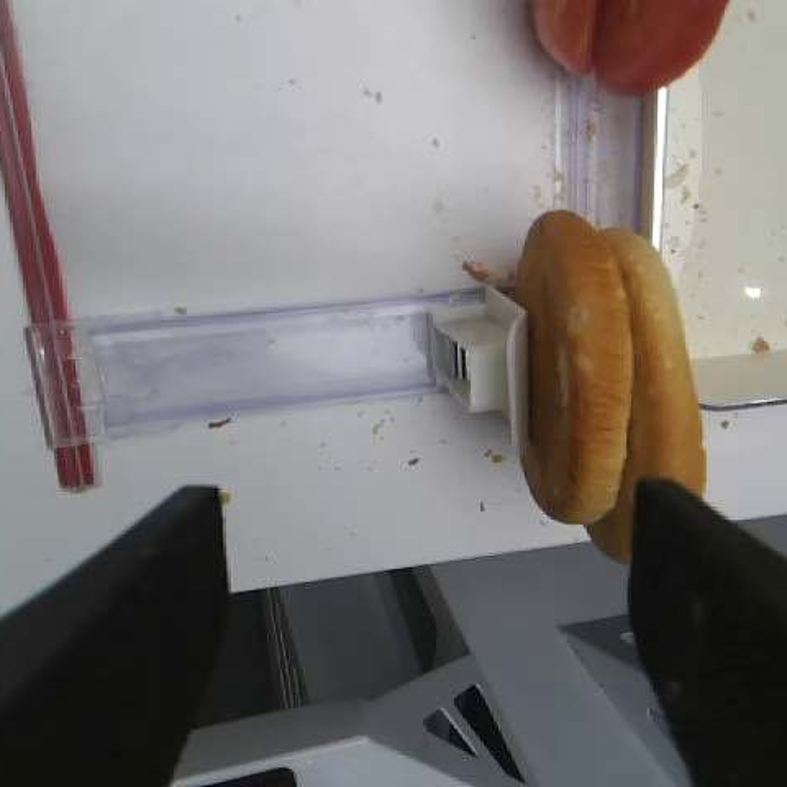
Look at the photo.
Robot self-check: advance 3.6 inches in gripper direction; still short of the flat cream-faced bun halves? No
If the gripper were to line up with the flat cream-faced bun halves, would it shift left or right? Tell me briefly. Looks like right.
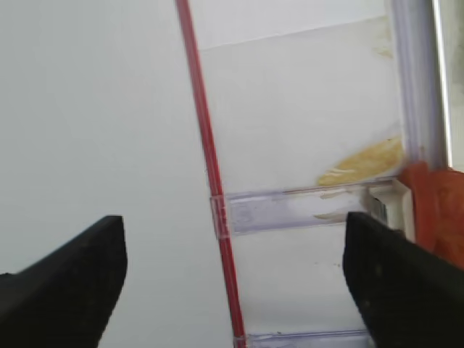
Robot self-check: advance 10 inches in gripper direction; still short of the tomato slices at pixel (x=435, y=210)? No
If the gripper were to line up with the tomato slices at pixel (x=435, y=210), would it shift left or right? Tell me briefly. Looks like right.
